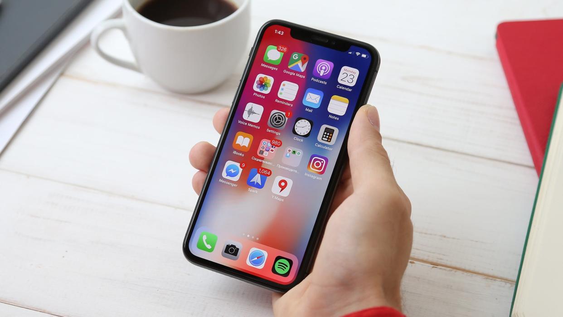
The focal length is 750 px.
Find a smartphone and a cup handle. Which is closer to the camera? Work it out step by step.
Smartphone: at (279, 155), depth ≈ 40.7 cm
Cup handle: at (102, 53), depth ≈ 45.7 cm
Comparison: 40.7 < 45.7
Closer to the camera: smartphone
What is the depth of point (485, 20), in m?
0.531
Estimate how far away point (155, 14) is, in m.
0.459
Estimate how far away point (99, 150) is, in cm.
45.0
